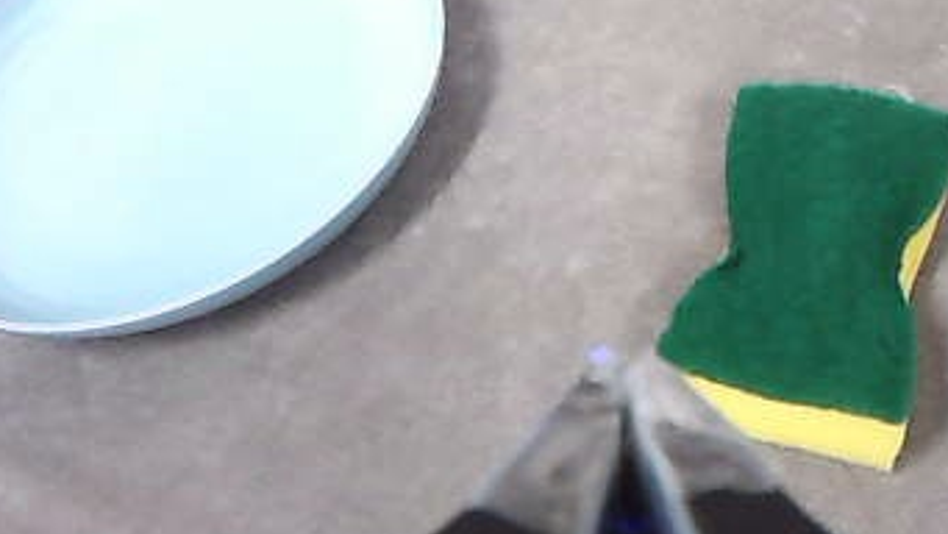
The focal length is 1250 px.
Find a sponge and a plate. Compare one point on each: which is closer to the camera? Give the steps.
Sponge: at (793, 335), depth ~ 32.1 cm
Plate: at (176, 98), depth ~ 45.0 cm
Compare the depths: 32.1 < 45.0
Answer: sponge
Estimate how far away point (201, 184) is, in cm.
42.2
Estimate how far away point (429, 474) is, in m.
0.351
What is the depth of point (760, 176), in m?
0.357
